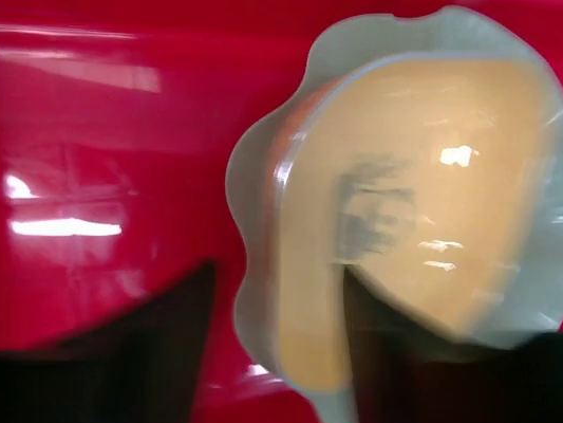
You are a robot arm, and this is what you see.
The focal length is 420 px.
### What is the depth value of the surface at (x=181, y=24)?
21.8 cm

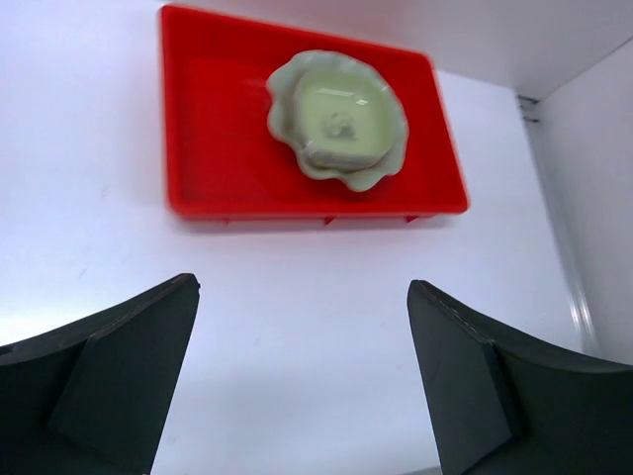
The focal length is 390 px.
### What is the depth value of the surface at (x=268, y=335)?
49.6 cm

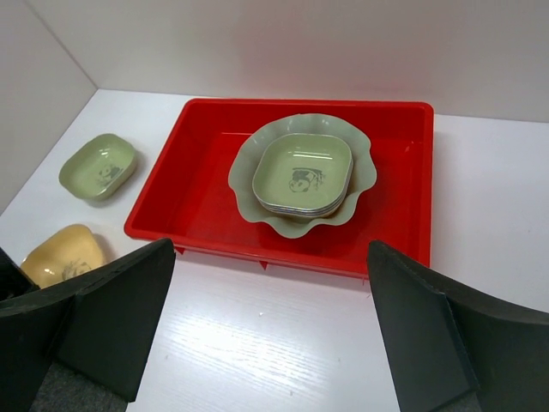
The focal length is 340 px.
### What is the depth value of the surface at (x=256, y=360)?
44.5 cm

